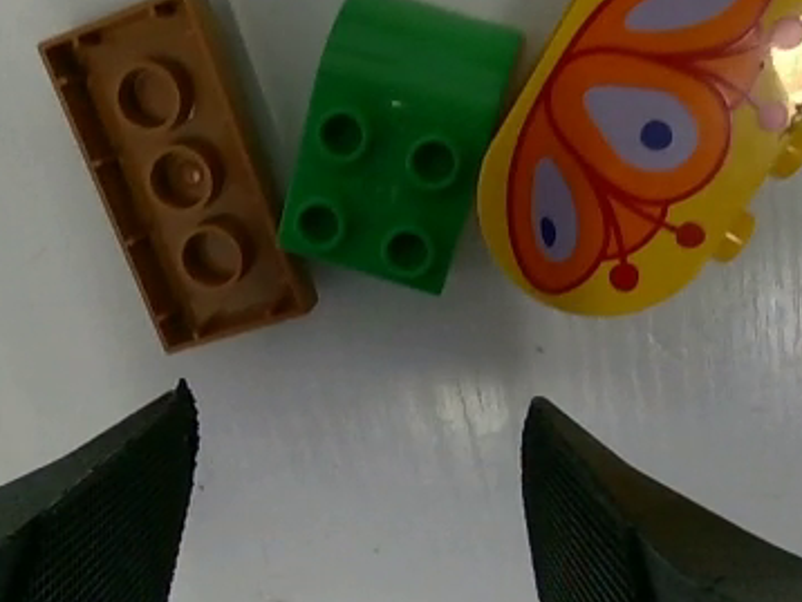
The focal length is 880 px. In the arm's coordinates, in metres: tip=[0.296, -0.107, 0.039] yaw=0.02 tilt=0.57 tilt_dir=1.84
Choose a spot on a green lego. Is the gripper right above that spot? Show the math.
Green lego: pixel (408, 92)
Going straight down, the gripper lands at: (387, 347)
Error right in the image ≈ 0.006 m
Error up in the image ≈ 0.053 m
Image right, in the arm's axes = (cos(yaw), sin(yaw)) = (cos(0.02), sin(0.02)) = (1.000, 0.020)
Image up, in the arm's axes = (-sin(yaw), cos(yaw)) = (-0.020, 1.000)
Move = error right × image right + error up × image up = 0.006 × (1.000, 0.020) + 0.053 × (-0.020, 1.000) = (0.005, 0.053) m
Goal = tip + move = (0.296, -0.107) + (0.005, 0.053) = (0.301, -0.054) m
Distance to move = √(0.005² + 0.053²) = 0.053 m
Lined up (within 0.02 m)? 0.053 ≥ 0.02, so no
